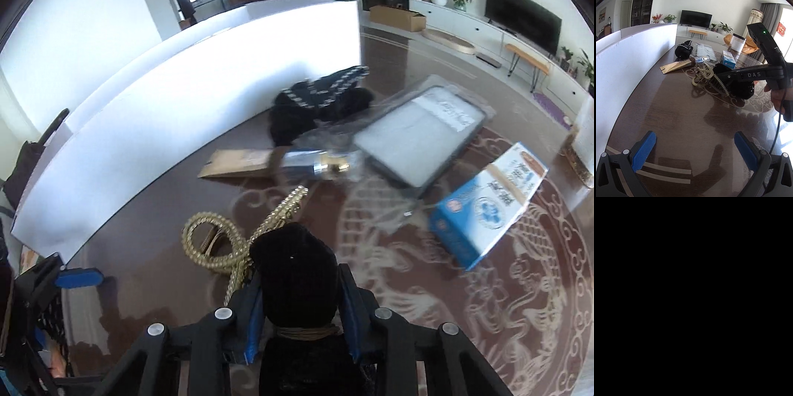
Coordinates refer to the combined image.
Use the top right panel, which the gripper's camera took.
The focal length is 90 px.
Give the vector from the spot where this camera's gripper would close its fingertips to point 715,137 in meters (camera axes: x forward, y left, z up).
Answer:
(0.001, -0.032, -0.014)

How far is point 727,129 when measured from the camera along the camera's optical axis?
5.54 inches

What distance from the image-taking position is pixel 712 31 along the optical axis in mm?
2209

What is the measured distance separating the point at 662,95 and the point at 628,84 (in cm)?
6.8

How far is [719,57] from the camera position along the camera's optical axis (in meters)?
0.348

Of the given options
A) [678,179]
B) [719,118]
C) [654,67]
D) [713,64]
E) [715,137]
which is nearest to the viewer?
[678,179]

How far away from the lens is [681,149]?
109 mm

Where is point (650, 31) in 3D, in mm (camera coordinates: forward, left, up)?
(142, 90, 142)

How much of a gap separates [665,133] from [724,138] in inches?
3.49

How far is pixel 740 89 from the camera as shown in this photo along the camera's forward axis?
18.8cm

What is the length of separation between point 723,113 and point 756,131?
0.274 ft

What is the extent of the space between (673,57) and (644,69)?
118 mm

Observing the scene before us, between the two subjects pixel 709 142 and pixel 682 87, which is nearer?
pixel 709 142

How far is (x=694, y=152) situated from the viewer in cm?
10.8

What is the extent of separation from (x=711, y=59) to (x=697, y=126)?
0.235 metres

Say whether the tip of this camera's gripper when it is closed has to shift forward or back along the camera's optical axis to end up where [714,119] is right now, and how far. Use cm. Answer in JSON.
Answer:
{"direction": "forward", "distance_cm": 2.2}

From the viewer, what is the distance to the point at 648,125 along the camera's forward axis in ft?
0.394

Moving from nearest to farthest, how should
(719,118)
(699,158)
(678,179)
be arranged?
1. (678,179)
2. (699,158)
3. (719,118)

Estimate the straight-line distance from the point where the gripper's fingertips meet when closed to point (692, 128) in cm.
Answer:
0.5

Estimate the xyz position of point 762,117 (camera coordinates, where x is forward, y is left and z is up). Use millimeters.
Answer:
(177, -163, -42)

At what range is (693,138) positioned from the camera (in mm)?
122

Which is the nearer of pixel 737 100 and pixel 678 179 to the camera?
pixel 678 179

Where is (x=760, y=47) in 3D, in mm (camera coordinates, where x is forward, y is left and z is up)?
(114, -114, 92)

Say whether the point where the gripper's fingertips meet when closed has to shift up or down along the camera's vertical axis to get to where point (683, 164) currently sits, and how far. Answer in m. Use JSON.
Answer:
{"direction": "down", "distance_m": 0.039}

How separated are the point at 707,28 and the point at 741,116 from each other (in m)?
3.086

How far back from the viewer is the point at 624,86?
123 millimetres
